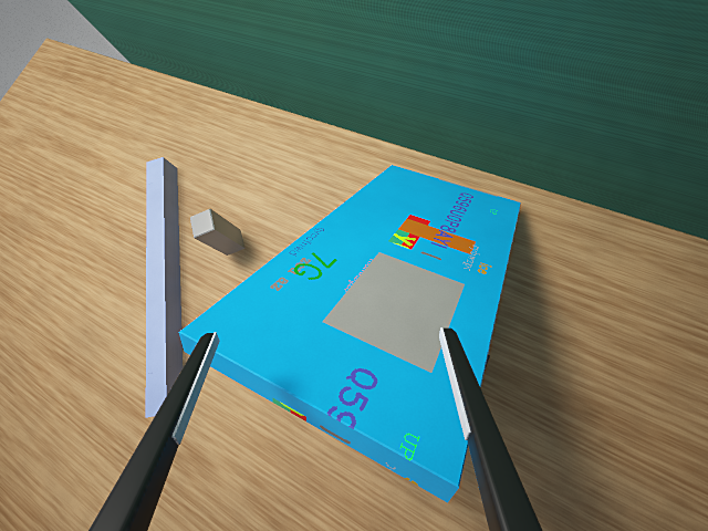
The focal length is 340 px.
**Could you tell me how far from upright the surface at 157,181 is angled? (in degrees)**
88 degrees

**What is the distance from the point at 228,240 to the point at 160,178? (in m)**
0.11 m

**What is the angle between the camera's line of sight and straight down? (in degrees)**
19 degrees

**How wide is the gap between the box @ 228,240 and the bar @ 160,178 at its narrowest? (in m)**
0.05 m

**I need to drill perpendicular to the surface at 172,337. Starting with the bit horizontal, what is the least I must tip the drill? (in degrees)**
0 degrees

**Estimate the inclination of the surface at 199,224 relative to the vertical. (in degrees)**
90 degrees

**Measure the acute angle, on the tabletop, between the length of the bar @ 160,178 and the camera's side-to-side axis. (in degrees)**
80 degrees

